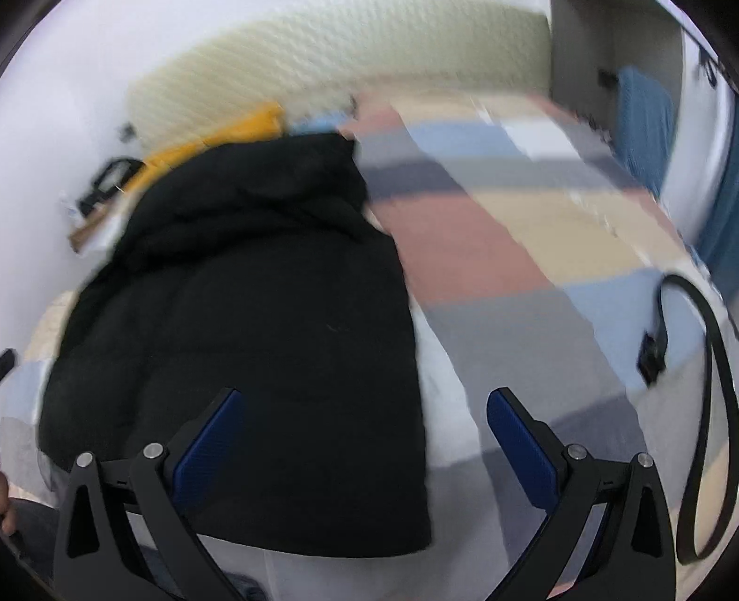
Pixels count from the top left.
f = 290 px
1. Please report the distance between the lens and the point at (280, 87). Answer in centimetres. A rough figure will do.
79 centimetres.
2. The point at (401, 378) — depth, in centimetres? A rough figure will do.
21 centimetres.
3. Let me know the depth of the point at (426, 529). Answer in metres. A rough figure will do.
0.14 metres.
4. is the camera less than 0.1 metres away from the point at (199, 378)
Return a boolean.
False
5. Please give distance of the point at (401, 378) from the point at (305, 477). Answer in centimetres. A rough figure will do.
10 centimetres.
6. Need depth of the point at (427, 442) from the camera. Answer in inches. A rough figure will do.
8 inches.
